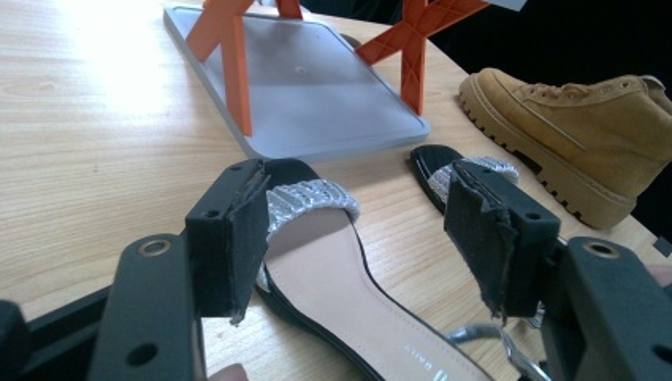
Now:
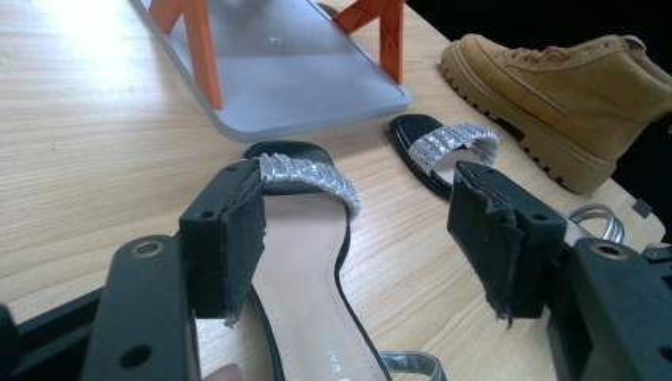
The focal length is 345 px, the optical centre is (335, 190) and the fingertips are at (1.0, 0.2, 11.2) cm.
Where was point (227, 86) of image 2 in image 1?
[256, 113]
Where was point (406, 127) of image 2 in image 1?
[427, 157]
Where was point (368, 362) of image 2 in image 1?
out of view
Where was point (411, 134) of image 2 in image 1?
[431, 164]
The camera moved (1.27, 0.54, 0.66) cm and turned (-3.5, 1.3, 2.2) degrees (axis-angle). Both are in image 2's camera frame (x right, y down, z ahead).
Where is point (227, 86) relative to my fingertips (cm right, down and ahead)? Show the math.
Match in image 1: (256, 113)
Lens distortion: small
Without the rotation = (256, 113) rotated by (3.5, -1.3, -2.2) degrees = (243, 93)
Disparity in x = 243 − 227 = 16 px
Pixels from centre = 243 − 335 = -92 px
Depth = (focal length × move right − pixels from centre × move ahead) / disparity = (345 × 1.27 − (-92) × 0.66) / 16 = (438.15 − (-60.72)) / 16 = 498.87 / 16 = 31.2 cm
Right of the camera = (x − centre x) × depth / focal length = (227 − 335) × 31.2 / 345 = -9.8 cm
Down from the camera = (y − centre y) × depth / focal length = (86 − 190) × 31.2 / 345 = -9.4 cm
From the fingertips = (right, down, depth) − fingertips = (-9.8, -9.4, 31.2) − (1.0, 0.2, 11.2) = (-10.8, -9.6, 20.0) cm
Between the fingers? no
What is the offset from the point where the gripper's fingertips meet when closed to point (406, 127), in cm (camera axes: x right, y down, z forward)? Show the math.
Match in image 1: (427, 157)
Lens distortion: small, but the parallax is too slight for a reliable depth
Depth by eye ≈ 34.9 cm
Right of the camera = (x − centre x) × depth / focal length = (406 − 335) × 34.9 / 345 = 7.2 cm
Down from the camera = (y − centre y) × depth / focal length = (127 − 190) × 34.9 / 345 = -6.4 cm
From the fingertips = (right, down, depth) − fingertips = (7.2, -6.4, 34.9) − (1.0, 0.2, 11.2) = (6.2, -6.6, 23.7) cm
Between the fingers? no
